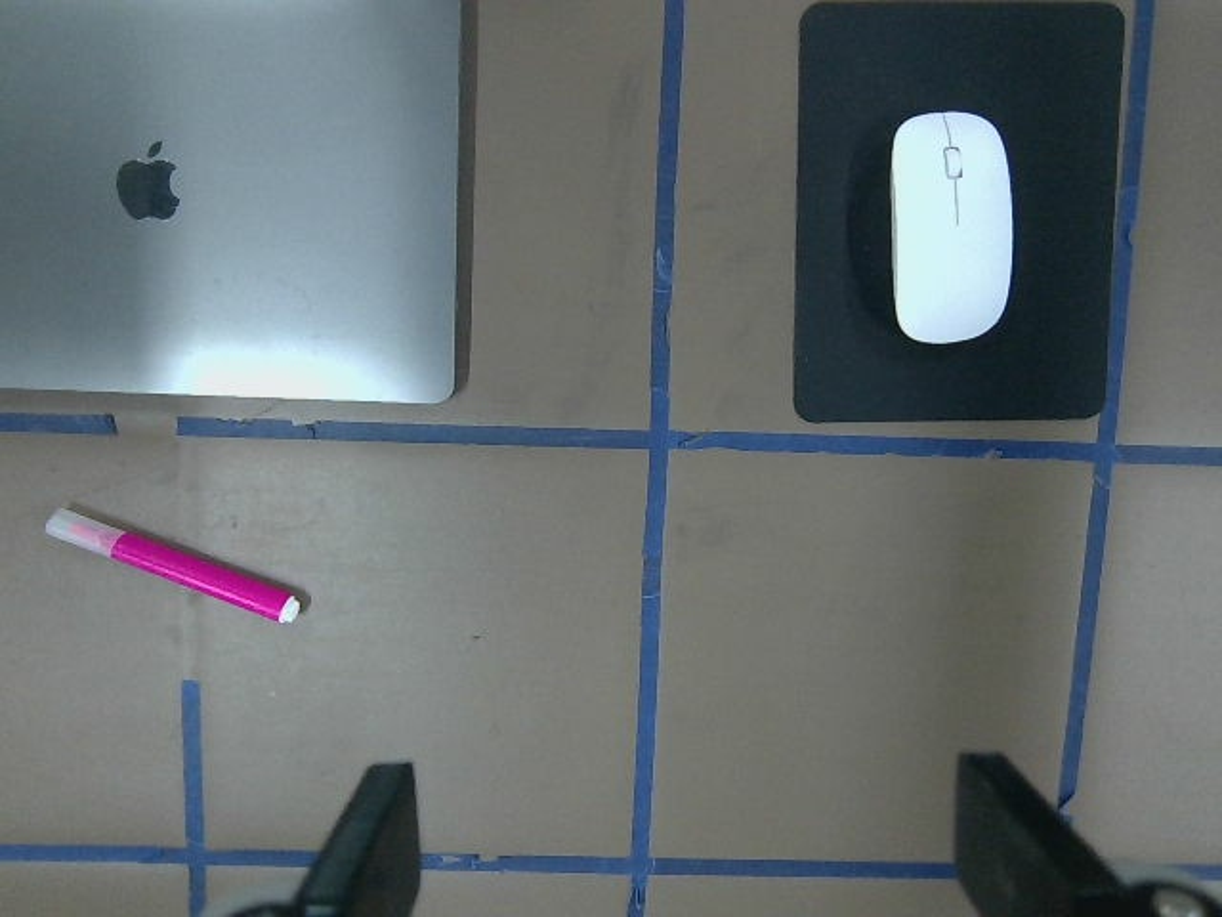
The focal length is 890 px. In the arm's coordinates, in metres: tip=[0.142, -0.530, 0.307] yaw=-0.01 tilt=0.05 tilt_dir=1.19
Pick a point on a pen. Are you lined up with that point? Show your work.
Pen: at (201, 574)
Going straight down, the gripper lands at: (628, 531)
Offset right in the image ≈ -0.223 m
Offset up in the image ≈ -0.015 m
Image right, in the arm's axes = (cos(yaw), sin(yaw)) = (cos(-0.01), sin(-0.01)) = (1.000, -0.010)
Image up, in the arm's axes = (-sin(yaw), cos(yaw)) = (0.010, 1.000)
Move = offset right × image right + offset up × image up = -0.223 × (1.000, -0.010) + (-0.015) × (0.010, 1.000) = (-0.223, -0.013) m
New position = tip + move = (0.142, -0.530) + (-0.223, -0.013) = (-0.081, -0.543) m
Length of the move = √((-0.223)² + (-0.013)²) = 0.223 m
Lined up (within 0.02 m)? 0.223 ≥ 0.02, so no
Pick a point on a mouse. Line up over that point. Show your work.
Mouse: at (951, 209)
Going straight down, the gripper lands at: (628, 531)
Offset right in the image ≈ 0.159 m
Offset up in the image ≈ 0.158 m
Image right, in the arm's axes = (cos(yaw), sin(yaw)) = (cos(-0.01), sin(-0.01)) = (1.000, -0.010)
Image up, in the arm's axes = (-sin(yaw), cos(yaw)) = (0.010, 1.000)
Move = offset right × image right + offset up × image up = 0.159 × (1.000, -0.010) + 0.158 × (0.010, 1.000) = (0.161, 0.156) m
New position = tip + move = (0.142, -0.530) + (0.161, 0.156) = (0.303, -0.374) m
Length of the move = √(0.161² + 0.156²) = 0.224 m
Already lined up (within 0.02 m)? 0.224 ≥ 0.02, so no
